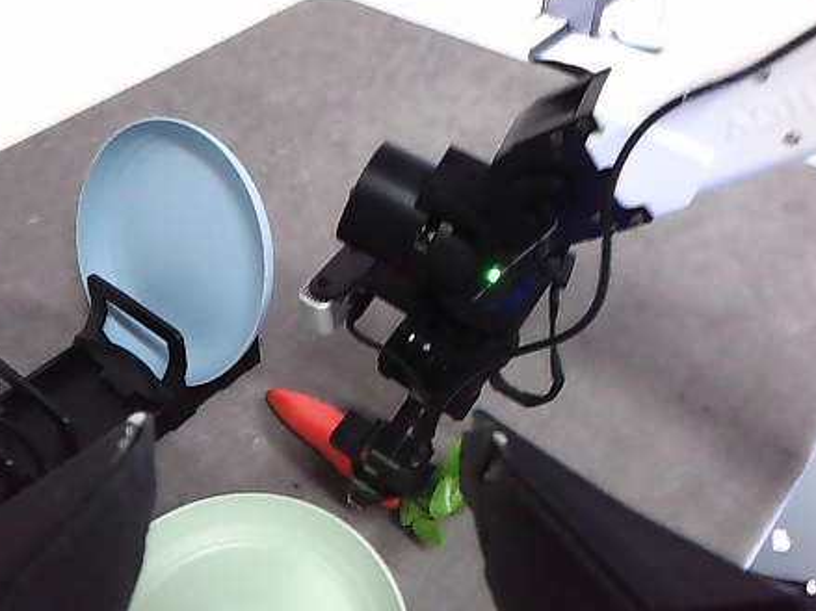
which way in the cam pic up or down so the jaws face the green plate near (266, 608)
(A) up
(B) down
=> B
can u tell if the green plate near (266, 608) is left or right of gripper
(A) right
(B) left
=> B
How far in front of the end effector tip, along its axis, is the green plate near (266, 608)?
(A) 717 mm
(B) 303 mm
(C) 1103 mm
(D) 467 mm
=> B
